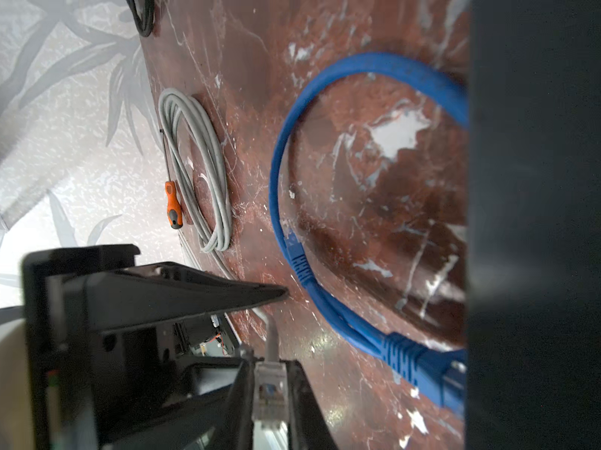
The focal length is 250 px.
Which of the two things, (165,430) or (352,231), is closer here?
(165,430)

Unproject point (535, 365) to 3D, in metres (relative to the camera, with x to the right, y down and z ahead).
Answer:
(0.045, 0.026, 0.055)

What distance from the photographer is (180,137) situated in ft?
1.231

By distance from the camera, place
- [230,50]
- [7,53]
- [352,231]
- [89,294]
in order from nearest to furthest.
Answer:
1. [89,294]
2. [352,231]
3. [230,50]
4. [7,53]

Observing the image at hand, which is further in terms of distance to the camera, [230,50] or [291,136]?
[230,50]

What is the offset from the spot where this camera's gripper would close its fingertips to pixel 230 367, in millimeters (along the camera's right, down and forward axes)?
(-24, 18, 35)

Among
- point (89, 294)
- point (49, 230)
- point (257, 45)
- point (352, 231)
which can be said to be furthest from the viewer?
point (49, 230)

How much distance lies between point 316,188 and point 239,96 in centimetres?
10.0

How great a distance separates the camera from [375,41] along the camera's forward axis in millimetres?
95

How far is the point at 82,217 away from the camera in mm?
532

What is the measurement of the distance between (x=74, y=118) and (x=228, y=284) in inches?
22.79

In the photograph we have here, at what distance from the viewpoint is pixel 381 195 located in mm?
110

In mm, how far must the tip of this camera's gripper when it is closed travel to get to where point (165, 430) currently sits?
45

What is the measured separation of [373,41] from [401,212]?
0.194 feet

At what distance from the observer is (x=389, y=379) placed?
0.448ft

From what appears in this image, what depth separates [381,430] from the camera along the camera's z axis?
0.505 ft

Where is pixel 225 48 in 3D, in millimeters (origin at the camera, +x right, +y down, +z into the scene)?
(-56, -122, 183)

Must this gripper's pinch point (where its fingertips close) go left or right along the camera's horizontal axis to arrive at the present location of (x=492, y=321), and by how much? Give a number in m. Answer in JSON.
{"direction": "right", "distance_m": 0.053}

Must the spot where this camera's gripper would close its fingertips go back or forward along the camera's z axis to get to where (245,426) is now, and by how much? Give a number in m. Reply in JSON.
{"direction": "back", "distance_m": 0.030}

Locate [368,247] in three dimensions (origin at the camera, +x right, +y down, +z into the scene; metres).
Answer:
(0.031, 0.010, 0.124)

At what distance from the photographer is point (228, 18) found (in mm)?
169

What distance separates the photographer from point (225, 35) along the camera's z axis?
0.584 ft

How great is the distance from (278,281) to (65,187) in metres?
0.575

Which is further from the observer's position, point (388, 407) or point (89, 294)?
point (388, 407)

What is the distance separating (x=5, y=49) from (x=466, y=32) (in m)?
0.660

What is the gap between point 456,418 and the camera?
11.1 cm
